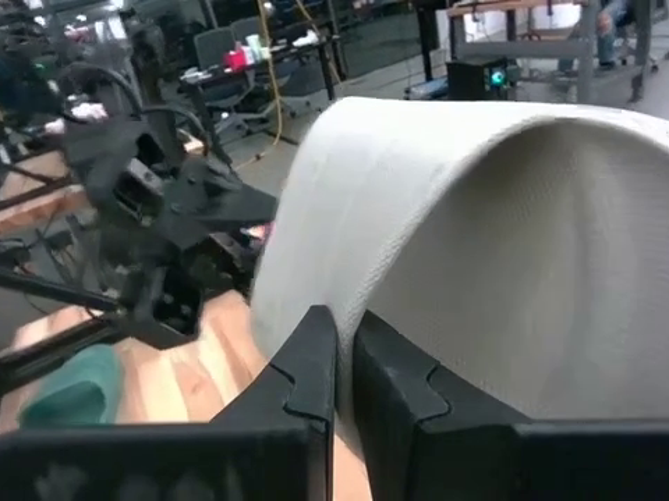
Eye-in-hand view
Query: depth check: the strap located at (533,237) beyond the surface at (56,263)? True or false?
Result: false
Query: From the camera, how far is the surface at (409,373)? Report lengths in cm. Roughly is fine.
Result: 7 cm
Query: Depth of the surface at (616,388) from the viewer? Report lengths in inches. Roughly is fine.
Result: 5 in
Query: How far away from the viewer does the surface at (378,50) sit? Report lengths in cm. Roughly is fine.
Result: 496 cm
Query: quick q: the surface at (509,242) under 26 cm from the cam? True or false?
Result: true
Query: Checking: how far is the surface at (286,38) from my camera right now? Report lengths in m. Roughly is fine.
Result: 4.37 m
